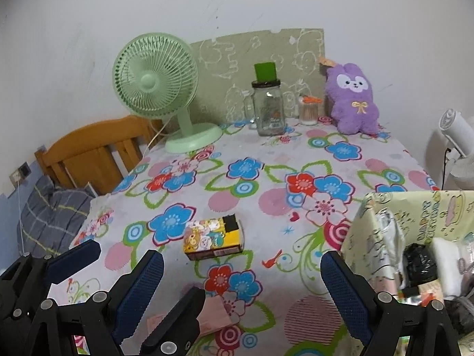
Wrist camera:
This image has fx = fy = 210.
Compared with the purple plush toy, is the yellow cartoon tissue pack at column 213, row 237 the object that calls for a wider grip from the robot hand?
=> No
Which direction, left or right, would the purple plush toy need to go to end up on the other side of the green desk fan as seen by the camera?
=> Left
Turned a quarter turn clockwise, would the yellow cartoon tissue pack sit above the purple plush toy in the picture?
=> Yes
If both were equally far from the lens, would the yellow cartoon tissue pack block less of the view behind it than the purple plush toy?
=> Yes
Would the yellow cartoon tissue pack need a longer hook than the purple plush toy to pull it in to the camera?
=> No
Which half of the picture (left or right) would you mask so that the green desk fan stays visible?
=> Right
